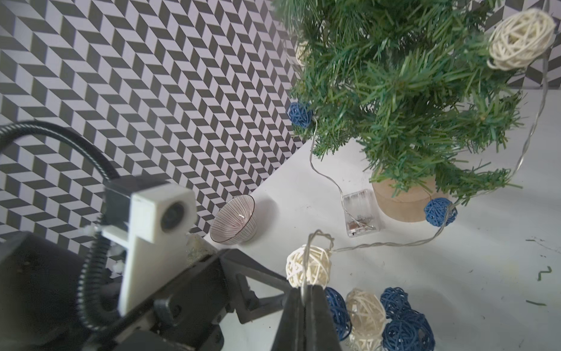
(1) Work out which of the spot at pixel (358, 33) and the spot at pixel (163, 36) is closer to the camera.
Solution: It looks like the spot at pixel (358, 33) is nearer.
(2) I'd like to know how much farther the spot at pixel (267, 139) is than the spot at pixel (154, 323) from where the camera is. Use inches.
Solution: 18.4 in farther.
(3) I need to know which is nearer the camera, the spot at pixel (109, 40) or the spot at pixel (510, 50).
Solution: Should be the spot at pixel (510, 50).
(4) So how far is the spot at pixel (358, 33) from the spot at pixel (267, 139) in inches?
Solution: Just about 17.7 in.
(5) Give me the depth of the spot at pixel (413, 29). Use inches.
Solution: 6.0 in or so.
